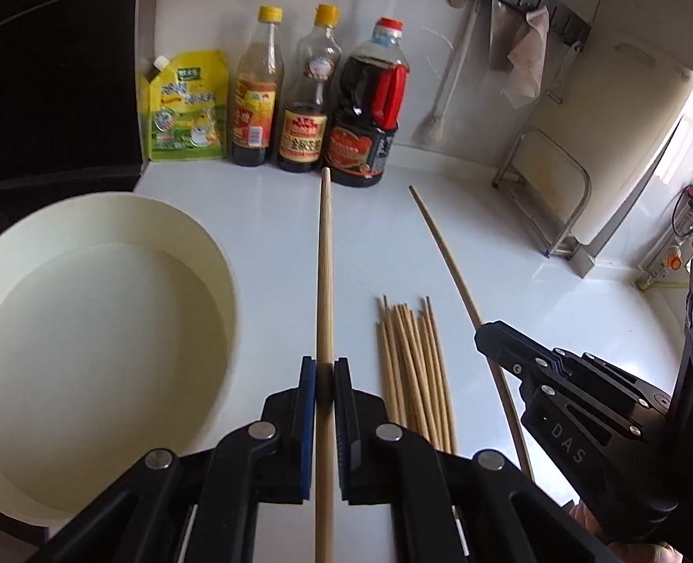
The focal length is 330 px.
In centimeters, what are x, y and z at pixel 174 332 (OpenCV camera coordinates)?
(-13.9, 4.1, 24.1)

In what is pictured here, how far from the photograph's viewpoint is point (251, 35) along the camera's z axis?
0.369 meters

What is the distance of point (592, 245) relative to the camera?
48.7cm

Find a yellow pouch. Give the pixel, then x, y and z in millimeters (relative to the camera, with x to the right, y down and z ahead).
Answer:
(184, 108), at (-239, -263, 406)

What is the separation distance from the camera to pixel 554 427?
0.327 ft

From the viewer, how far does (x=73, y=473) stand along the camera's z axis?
140mm

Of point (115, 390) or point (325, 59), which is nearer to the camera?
point (115, 390)

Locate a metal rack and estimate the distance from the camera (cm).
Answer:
(585, 200), 41.8 cm

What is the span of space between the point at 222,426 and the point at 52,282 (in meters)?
0.221

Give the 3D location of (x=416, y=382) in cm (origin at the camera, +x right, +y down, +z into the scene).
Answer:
(6.3, 9.0, 28.1)

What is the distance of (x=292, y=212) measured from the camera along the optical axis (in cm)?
41.6

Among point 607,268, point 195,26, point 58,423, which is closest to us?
point 58,423

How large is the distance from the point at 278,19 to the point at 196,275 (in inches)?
13.32

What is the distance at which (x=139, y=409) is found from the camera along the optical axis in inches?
7.53

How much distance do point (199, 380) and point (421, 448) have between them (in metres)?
0.200

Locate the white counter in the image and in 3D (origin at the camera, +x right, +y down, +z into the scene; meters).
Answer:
[513,257], at (0.266, -0.038, 0.477)

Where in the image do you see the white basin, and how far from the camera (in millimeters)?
[71,348], 199 millimeters

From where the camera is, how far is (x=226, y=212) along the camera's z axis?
15.28 inches

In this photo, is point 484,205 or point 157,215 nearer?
point 157,215

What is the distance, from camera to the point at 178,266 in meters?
0.283

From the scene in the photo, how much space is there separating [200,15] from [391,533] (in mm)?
634
